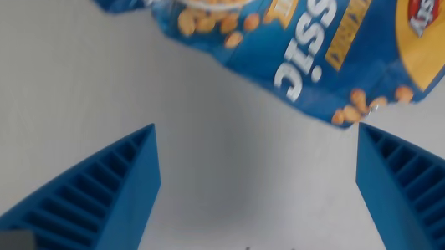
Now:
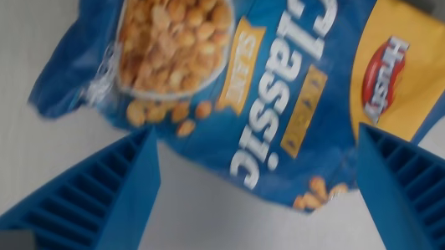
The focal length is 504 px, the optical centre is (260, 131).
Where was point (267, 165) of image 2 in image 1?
[310, 78]
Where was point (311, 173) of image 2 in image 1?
[353, 86]
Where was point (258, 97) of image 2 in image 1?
[306, 10]
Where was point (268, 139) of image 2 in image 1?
[313, 52]
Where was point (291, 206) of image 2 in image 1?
[329, 121]
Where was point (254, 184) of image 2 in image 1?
[296, 96]
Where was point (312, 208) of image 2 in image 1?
[350, 122]
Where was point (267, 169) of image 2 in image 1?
[310, 81]
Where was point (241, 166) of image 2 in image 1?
[285, 79]
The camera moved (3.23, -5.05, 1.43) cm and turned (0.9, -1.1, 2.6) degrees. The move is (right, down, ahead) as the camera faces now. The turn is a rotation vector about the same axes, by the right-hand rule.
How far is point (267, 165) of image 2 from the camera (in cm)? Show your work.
Same point in image 1: (310, 78)
Lens distortion: small
With the camera's turn undone = (310, 78) rotated by (-0.9, 1.1, -2.6) degrees = (317, 83)
Disparity in y = 83 - 165 = -82 px
Pixels from centre = 83 - 131 = -48 px
Depth = (focal length * move down - pixels from centre * move ahead) / disparity = (504 * (-5.05) - (-48) * 1.43) / (-82) = (-2545.2 - (-68.64)) / (-82) = -2476.56 / (-82) = 30.2 cm
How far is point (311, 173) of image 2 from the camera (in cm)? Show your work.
Same point in image 1: (353, 86)
Lens distortion: small
With the camera's turn undone = (353, 86) rotated by (-0.9, 1.1, -2.6) degrees = (361, 89)
Disparity in y = 89 - 173 = -84 px
Pixels from centre = 89 - 131 = -42 px
Depth = (focal length * move down - pixels from centre * move ahead) / disparity = (504 * (-5.05) - (-42) * 1.43) / (-84) = (-2545.2 - (-60.06)) / (-84) = -2485.14 / (-84) = 29.6 cm
